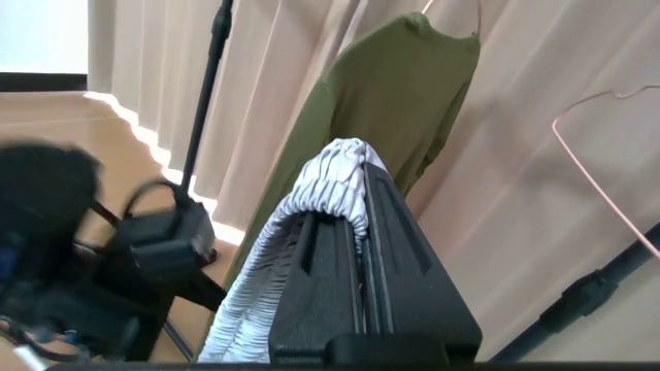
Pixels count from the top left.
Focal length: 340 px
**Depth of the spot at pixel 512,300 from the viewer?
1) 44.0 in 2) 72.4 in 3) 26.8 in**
3)

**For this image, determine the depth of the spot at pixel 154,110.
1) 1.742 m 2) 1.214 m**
2)

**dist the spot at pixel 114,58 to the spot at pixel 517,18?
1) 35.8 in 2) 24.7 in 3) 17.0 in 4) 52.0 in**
4)

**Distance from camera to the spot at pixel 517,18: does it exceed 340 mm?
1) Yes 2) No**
1)

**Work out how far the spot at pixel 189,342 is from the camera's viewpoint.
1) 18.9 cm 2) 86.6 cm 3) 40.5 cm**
2)

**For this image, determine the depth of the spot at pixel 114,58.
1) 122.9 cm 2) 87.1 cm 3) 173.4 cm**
1)

